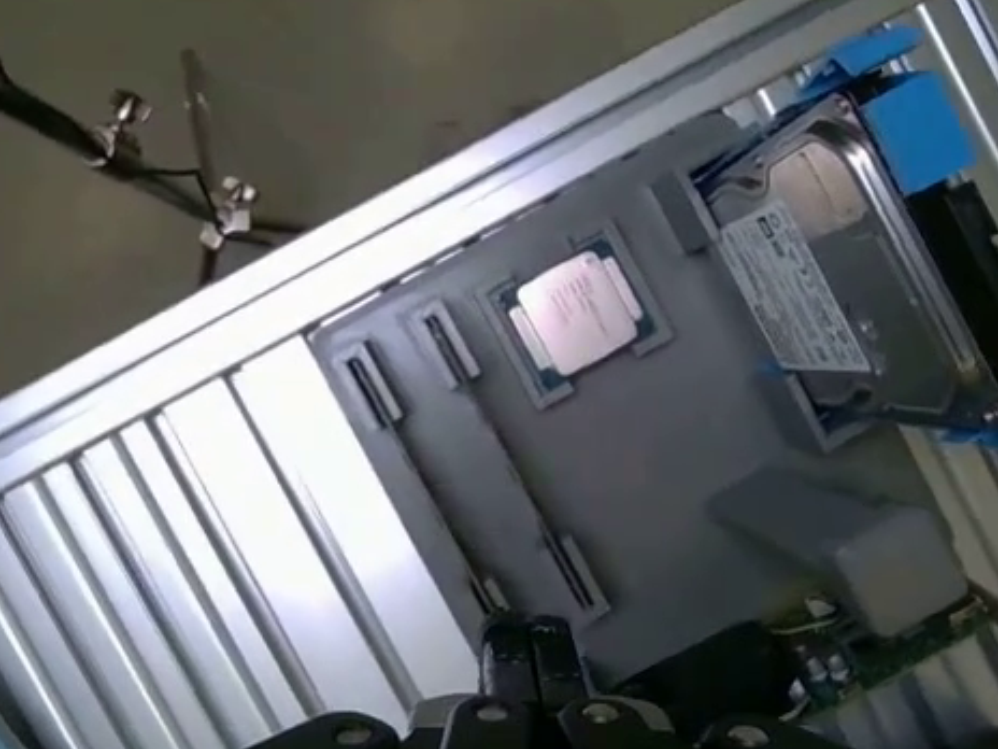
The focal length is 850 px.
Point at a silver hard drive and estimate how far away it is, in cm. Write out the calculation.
Pixel: (827, 257)
Endpoints: (767, 139), (912, 422)
Apparent span = √((912 - 767)² + (422 - 139)²) = 318 px
True span ≈ 9.9 cm
Depth = focal length × true span / apparent span = 850 × 9.9 / 318 = 26.5 cm
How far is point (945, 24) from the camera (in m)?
0.369
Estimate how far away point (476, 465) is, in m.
0.360
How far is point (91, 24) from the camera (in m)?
1.210
